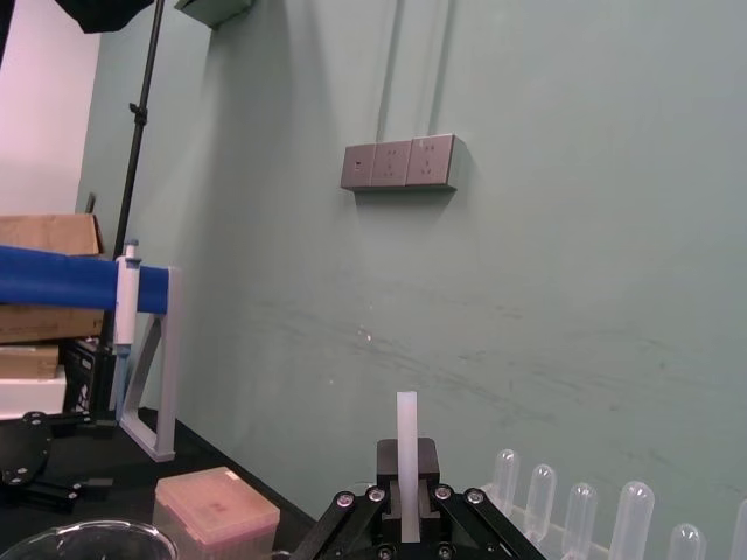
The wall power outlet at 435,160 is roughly nine centimetres across.
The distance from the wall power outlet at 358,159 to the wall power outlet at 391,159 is nine centimetres.
